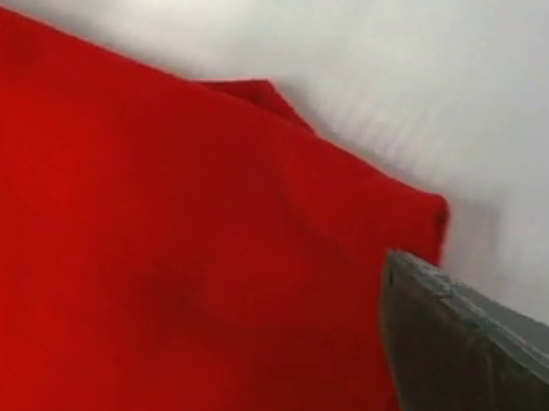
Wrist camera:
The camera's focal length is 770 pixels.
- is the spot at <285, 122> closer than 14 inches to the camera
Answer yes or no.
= yes
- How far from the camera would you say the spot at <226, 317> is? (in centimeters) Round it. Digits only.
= 18
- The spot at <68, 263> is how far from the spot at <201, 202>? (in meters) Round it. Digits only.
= 0.04
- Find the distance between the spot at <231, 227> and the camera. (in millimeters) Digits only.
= 183
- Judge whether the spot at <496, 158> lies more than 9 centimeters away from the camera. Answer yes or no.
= yes
